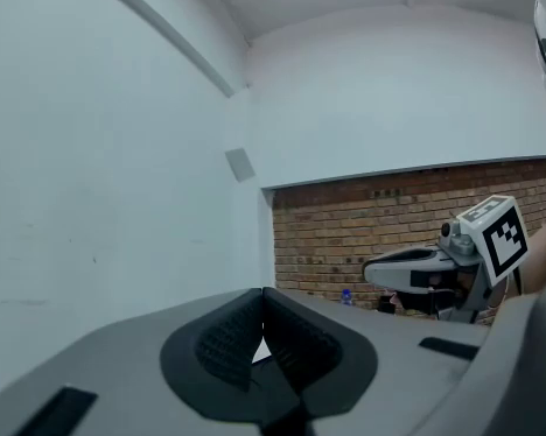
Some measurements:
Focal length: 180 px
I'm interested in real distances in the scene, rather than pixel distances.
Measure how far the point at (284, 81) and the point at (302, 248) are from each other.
Straight line: 141.8 centimetres.
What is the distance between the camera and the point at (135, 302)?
I'd say 55.9 centimetres.
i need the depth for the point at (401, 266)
Somewhere near 17.3 centimetres.
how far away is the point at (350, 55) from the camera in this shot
It's 104.3 centimetres away.
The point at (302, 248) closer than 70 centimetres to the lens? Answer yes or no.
No
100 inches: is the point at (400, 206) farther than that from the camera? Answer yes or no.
No
